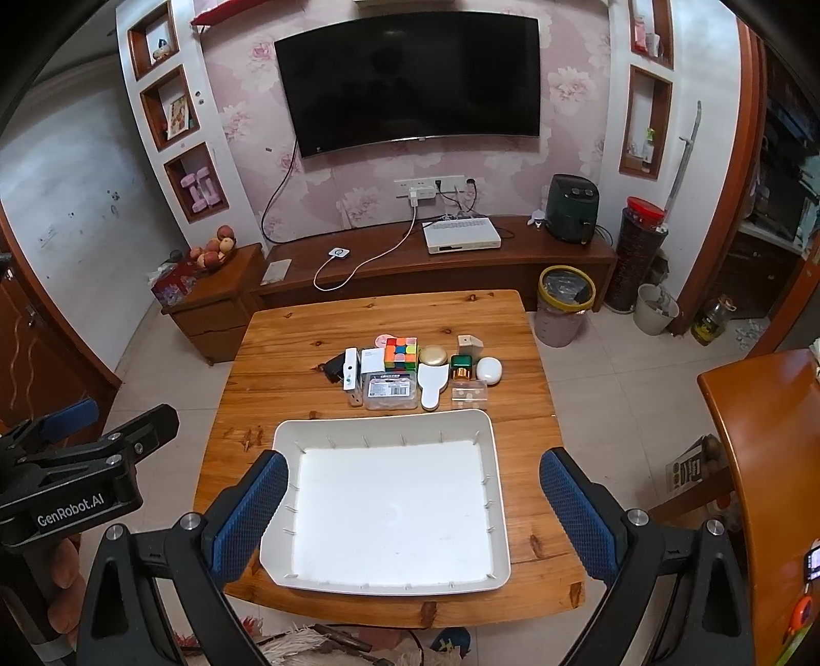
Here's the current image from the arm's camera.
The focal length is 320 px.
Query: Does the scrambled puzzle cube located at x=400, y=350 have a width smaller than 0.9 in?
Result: Nope
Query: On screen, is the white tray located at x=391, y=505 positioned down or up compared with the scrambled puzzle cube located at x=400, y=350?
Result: Down
